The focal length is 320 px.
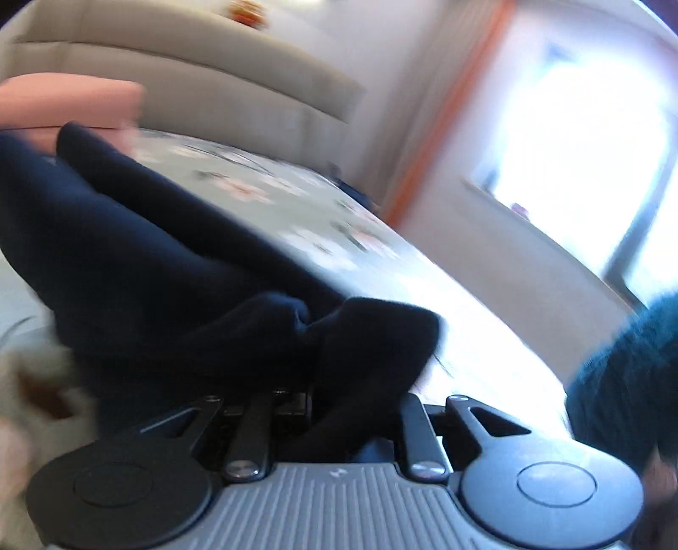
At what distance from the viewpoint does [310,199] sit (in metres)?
1.175

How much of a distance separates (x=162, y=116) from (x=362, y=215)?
1028mm

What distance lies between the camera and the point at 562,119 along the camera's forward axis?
1272 mm

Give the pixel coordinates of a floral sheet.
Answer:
(305, 199)

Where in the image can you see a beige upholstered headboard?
(191, 80)

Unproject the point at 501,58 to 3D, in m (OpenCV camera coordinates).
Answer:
(1.046, -1.589, 1.402)

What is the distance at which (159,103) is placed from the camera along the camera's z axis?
1001 millimetres

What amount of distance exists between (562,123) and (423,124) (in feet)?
2.979

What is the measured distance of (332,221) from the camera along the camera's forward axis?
106.5cm

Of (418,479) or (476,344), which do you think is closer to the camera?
(418,479)

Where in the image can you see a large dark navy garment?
(140, 253)

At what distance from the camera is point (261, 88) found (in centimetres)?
126.0

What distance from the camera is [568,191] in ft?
4.423

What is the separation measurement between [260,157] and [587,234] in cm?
179.1

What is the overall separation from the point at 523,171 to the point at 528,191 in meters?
0.132

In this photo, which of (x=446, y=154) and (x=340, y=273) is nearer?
(x=340, y=273)

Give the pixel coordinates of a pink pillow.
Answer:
(68, 99)

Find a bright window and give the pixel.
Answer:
(593, 160)

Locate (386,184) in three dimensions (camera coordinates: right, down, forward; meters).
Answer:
(0.309, -0.793, 2.031)

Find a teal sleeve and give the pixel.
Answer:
[623, 376]

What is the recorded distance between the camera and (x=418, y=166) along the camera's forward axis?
184.6cm

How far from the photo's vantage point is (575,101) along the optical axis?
3.865ft

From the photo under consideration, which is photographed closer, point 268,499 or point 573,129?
point 268,499
